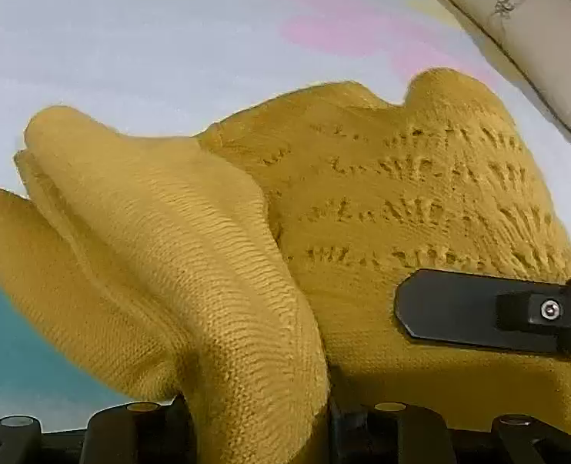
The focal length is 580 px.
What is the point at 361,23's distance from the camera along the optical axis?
555mm

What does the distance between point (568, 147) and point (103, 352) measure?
62.4 centimetres

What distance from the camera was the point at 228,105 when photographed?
362mm

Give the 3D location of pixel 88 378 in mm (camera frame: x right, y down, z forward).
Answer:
(-74, 55, 202)

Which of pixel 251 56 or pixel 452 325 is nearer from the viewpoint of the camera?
pixel 452 325

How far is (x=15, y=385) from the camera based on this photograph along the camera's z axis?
18.7 centimetres

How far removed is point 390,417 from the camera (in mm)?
100

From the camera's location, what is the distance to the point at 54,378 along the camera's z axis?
0.196 metres

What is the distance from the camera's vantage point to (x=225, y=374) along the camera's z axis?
118 millimetres

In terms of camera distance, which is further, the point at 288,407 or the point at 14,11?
the point at 14,11

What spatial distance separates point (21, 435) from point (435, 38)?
0.646 meters

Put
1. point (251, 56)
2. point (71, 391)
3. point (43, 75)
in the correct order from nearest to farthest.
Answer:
point (71, 391), point (43, 75), point (251, 56)

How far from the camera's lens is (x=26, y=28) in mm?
329

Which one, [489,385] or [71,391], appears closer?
[489,385]

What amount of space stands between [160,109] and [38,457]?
0.271 metres

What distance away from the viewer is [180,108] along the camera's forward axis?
1.115ft

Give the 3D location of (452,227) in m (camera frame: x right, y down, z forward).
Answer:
(0.045, -0.001, 0.150)

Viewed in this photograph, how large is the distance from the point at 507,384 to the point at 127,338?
9.5 centimetres

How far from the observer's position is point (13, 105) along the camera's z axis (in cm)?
28.1

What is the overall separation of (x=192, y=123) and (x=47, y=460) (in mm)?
269

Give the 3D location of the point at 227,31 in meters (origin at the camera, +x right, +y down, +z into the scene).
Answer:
(-0.045, -0.158, 0.428)

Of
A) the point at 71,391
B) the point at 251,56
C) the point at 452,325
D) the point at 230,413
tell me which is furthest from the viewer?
the point at 251,56
